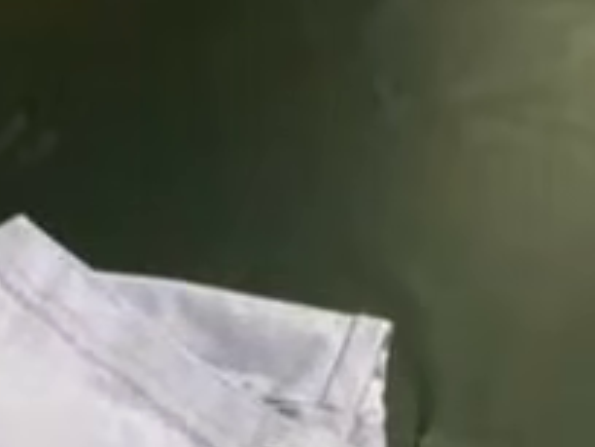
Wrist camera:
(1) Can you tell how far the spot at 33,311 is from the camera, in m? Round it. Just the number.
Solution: 0.28
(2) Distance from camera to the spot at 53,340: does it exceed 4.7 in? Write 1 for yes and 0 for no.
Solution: 1
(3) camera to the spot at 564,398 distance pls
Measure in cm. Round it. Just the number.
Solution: 32
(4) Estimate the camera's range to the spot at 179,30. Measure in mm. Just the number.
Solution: 467
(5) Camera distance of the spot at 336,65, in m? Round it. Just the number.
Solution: 0.46
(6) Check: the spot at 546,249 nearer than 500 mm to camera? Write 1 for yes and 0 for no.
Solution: 1
